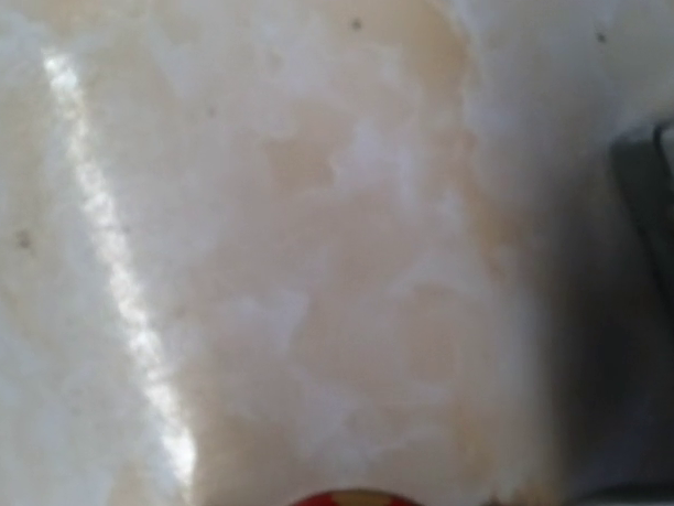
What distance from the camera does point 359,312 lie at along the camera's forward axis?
0.091 meters

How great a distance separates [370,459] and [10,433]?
0.221ft

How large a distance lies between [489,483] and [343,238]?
0.050 m

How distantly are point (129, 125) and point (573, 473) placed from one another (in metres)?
0.098

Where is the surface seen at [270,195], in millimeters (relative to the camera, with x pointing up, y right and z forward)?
(9, -11, 90)

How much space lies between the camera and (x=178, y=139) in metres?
0.090

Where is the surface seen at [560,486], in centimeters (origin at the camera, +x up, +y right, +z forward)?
(-4.2, 4.0, 9.3)

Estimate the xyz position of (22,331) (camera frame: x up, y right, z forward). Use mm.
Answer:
(-14, -57, 93)

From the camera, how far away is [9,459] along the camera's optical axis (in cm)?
9.4

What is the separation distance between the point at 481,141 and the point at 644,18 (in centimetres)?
3.8

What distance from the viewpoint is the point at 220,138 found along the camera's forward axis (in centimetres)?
9.0

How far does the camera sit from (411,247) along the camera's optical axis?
9.1cm

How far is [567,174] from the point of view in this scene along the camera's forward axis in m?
0.089

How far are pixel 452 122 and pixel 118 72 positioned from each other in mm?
57

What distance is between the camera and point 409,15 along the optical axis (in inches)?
3.48

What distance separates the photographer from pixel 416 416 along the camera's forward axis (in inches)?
3.63

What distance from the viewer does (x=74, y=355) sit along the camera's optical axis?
9.3cm

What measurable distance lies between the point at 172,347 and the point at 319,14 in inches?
2.39
